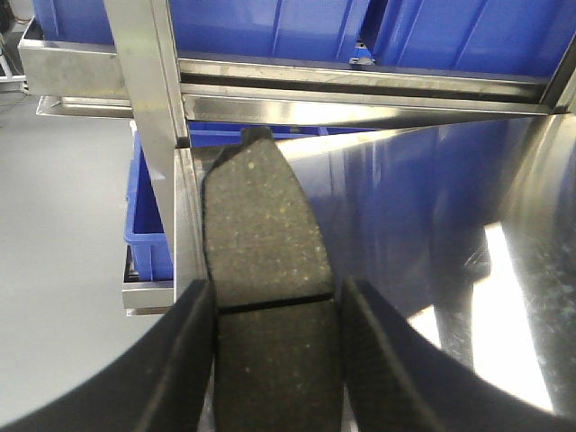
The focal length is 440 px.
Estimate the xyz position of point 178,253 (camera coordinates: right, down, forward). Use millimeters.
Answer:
(-107, 61, 477)

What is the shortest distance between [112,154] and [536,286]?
5.319 feet

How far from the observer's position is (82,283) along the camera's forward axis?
1.333m

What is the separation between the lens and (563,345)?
0.408 meters

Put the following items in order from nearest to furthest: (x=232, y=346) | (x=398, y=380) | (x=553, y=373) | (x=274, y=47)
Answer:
(x=398, y=380), (x=232, y=346), (x=553, y=373), (x=274, y=47)

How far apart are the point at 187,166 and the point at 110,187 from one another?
3.820 feet

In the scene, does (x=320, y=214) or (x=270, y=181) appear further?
(x=320, y=214)

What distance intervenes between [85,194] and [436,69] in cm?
131.6

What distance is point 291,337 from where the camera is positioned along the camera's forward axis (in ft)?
0.356

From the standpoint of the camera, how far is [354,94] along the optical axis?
64.9 cm

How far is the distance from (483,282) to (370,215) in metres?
0.136

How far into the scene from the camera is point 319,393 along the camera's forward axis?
0.109m

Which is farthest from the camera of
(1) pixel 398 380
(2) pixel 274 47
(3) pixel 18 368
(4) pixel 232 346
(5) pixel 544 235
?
(3) pixel 18 368

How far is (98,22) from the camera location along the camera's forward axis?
0.575 metres

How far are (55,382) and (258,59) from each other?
38.96 inches

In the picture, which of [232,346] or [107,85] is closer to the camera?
[232,346]

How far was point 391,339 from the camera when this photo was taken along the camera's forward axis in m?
0.082

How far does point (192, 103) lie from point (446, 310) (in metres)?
0.392

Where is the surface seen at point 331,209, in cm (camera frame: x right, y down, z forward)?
(6.3, 1.5, 52.5)

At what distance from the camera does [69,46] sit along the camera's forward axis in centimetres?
55.0

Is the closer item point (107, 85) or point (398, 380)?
point (398, 380)

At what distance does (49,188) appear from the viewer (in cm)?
161.6

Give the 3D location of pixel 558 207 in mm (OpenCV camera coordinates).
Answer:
(338, 13, 540)
